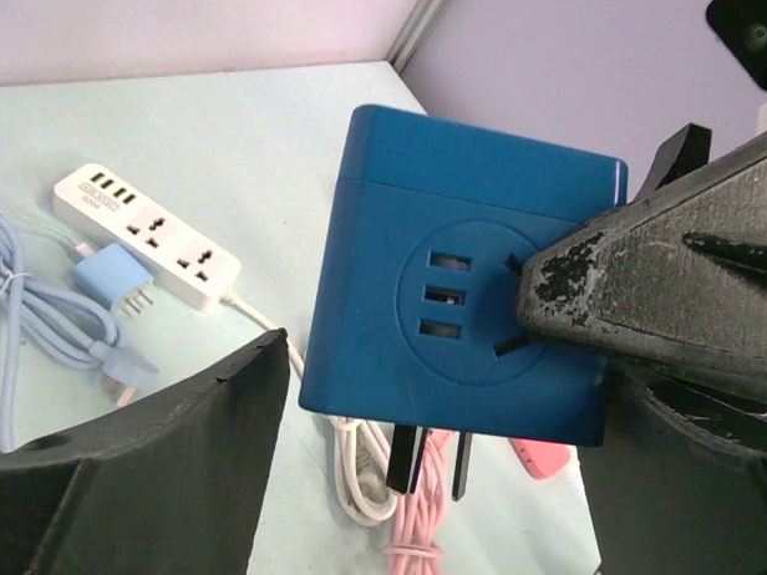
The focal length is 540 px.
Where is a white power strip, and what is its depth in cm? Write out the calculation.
Pixel: (97, 202)
Endpoints: (62, 180), (228, 290)
Size in the image = sqrt((228 - 62)^2 + (290 - 180)^2) = 199 px
Real size ≈ 16.2 cm
Depth = focal length * real size / size in the image = 540 * 16.2 / 199 = 44.0 cm
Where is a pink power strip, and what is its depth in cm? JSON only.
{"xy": [544, 457], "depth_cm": 57.9}
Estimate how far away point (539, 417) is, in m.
0.101
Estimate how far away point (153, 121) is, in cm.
55.2
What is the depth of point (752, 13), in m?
0.183
